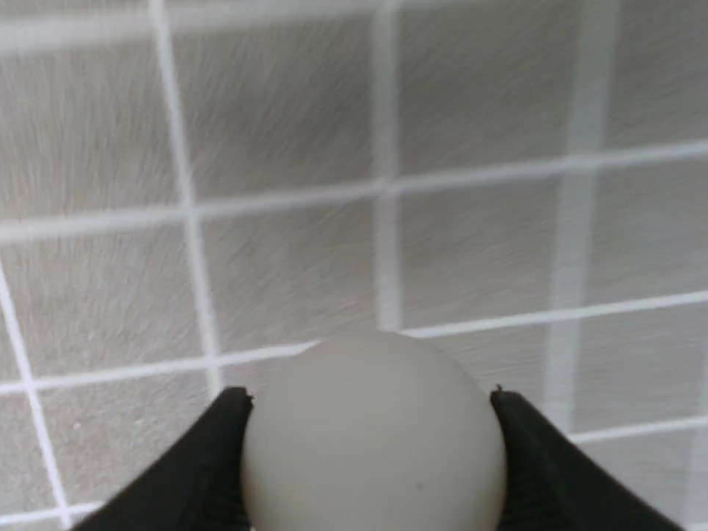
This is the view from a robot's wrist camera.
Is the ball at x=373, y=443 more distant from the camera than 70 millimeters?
yes
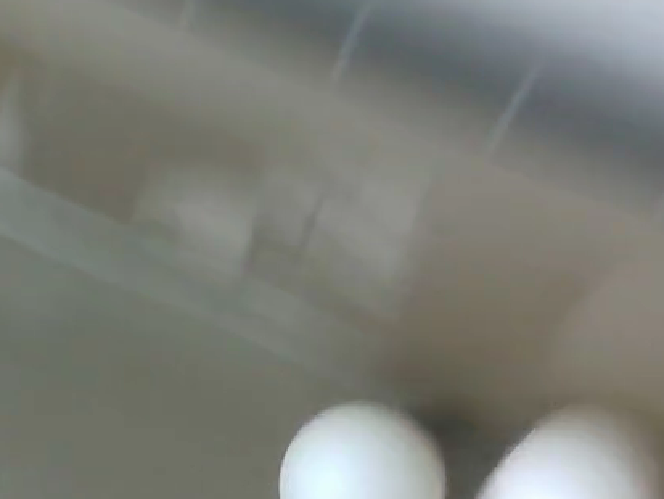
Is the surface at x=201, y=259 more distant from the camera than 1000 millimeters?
no
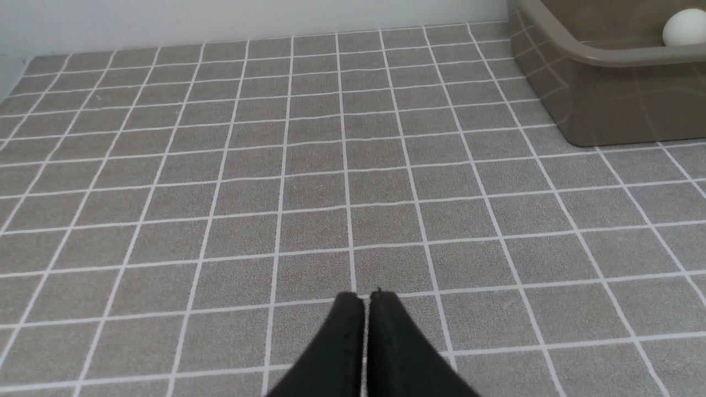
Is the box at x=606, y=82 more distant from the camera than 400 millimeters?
no
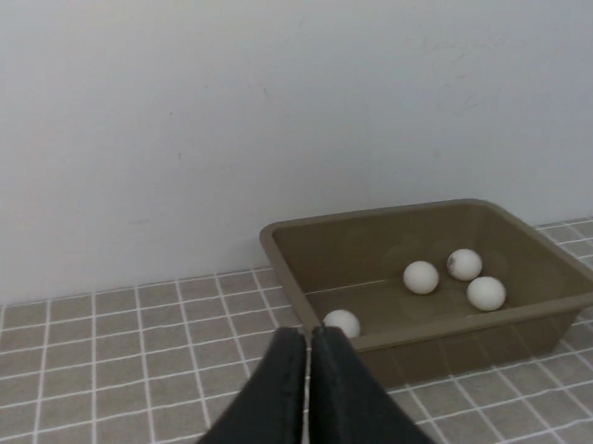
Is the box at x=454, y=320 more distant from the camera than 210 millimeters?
yes
